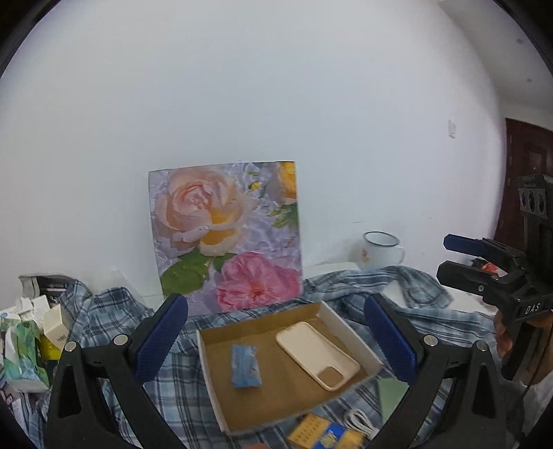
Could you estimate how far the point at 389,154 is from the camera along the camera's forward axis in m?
0.59

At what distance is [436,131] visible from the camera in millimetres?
658

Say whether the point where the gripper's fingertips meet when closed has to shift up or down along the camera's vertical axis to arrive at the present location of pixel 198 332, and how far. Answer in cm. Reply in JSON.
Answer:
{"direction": "down", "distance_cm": 12.6}

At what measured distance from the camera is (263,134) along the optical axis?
43.4cm

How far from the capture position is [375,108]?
0.52m

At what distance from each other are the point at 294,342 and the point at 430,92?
106.1 centimetres

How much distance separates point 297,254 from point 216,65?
0.46 metres

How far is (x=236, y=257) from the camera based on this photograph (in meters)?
0.41

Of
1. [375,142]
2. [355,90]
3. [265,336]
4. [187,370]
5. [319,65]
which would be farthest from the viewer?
[375,142]

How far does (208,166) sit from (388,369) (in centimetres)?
49.1

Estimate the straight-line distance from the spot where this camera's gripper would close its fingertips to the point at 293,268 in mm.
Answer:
321

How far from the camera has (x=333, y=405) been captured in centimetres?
22.0

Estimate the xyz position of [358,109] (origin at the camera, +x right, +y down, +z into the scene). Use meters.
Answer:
(0.233, -0.352, 0.501)

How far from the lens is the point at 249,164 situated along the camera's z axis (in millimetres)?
404

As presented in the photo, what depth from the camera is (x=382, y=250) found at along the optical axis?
511mm

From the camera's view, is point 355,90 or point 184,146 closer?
point 184,146

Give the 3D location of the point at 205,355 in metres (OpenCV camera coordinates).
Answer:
(-0.112, 0.192, 0.278)

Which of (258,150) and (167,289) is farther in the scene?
(258,150)

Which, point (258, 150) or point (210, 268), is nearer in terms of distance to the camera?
point (210, 268)

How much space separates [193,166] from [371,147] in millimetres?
495

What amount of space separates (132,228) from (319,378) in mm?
459

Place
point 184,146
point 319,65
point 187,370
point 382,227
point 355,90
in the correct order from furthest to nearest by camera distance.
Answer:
point 382,227
point 355,90
point 319,65
point 184,146
point 187,370

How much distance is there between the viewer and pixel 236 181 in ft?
1.31

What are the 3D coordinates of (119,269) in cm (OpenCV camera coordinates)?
(-36.9, 8.5, 39.4)

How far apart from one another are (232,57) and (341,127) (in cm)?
32.9

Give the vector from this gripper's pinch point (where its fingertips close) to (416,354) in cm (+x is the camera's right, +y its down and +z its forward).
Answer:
(5.1, 0.9, -7.6)

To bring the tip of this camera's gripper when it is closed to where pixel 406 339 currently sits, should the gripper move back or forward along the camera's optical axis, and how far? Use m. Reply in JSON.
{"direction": "back", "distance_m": 0.066}
